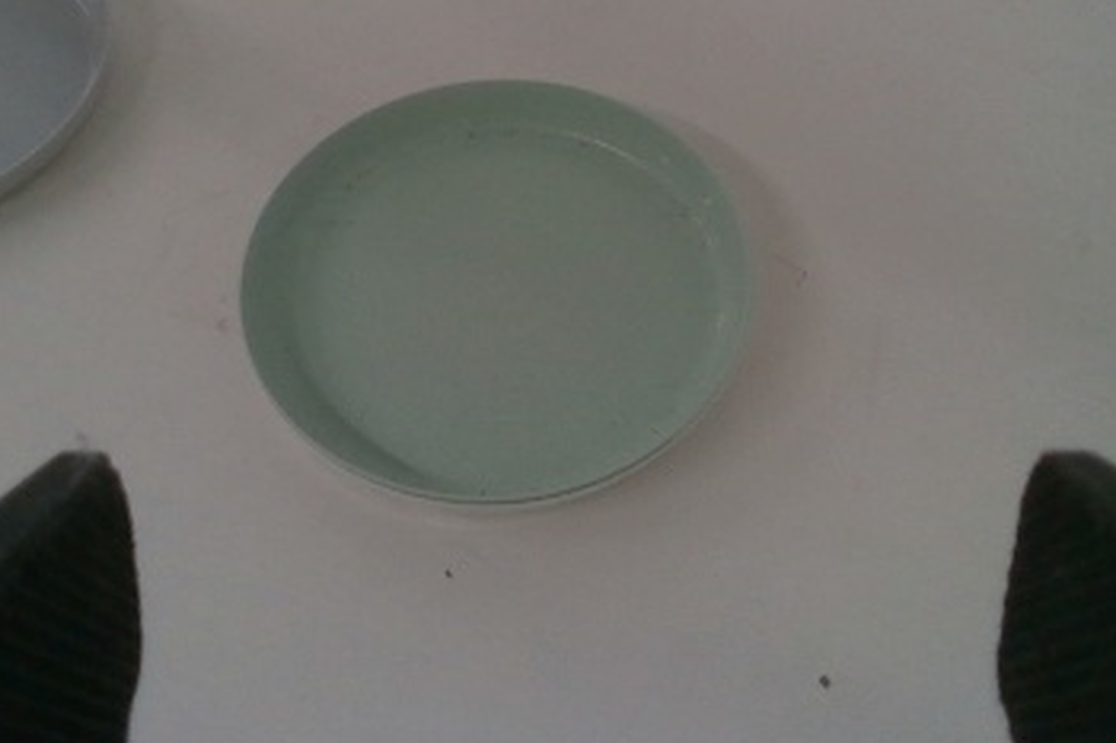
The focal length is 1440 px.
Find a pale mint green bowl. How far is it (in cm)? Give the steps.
Location: (502, 285)
Edges: (247, 328), (749, 256)
Span in pixels = √((749 − 247)² + (328 − 256)²) = 507 px
True span ≈ 18.6 cm
Depth = focal length × true span ÷ span in pixels = 1440 × 18.6 ÷ 507 = 52.8 cm
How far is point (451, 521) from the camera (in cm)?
48.9
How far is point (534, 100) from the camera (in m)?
0.581
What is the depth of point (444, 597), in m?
0.472
